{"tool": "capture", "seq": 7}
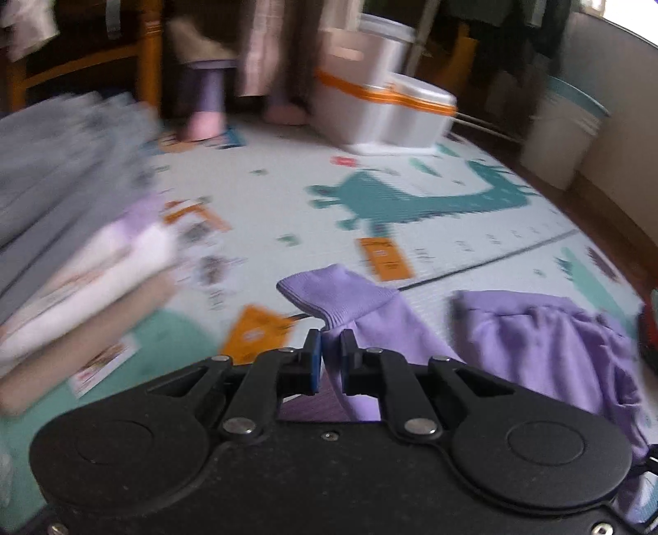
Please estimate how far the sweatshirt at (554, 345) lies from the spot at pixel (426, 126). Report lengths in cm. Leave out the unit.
63.2
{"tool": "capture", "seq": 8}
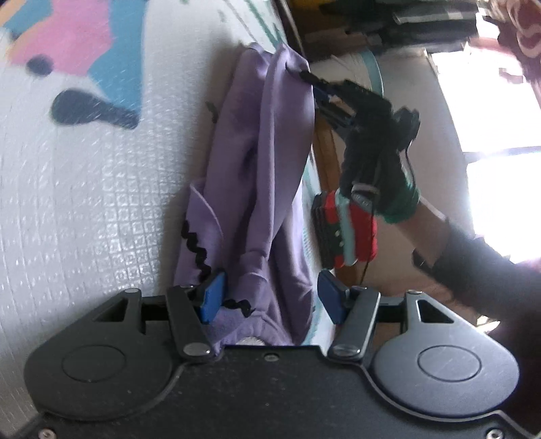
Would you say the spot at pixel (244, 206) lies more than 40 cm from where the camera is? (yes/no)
no
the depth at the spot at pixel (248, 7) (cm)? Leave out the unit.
37.4
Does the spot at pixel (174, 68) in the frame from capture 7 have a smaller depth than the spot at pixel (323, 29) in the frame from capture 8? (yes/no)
yes
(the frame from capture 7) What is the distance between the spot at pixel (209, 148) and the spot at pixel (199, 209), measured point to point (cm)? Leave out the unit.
23.9
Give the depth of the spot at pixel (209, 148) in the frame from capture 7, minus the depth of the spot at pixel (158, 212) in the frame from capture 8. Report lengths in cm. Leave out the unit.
46.5
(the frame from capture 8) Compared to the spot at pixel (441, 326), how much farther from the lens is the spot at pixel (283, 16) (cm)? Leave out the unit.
92.6
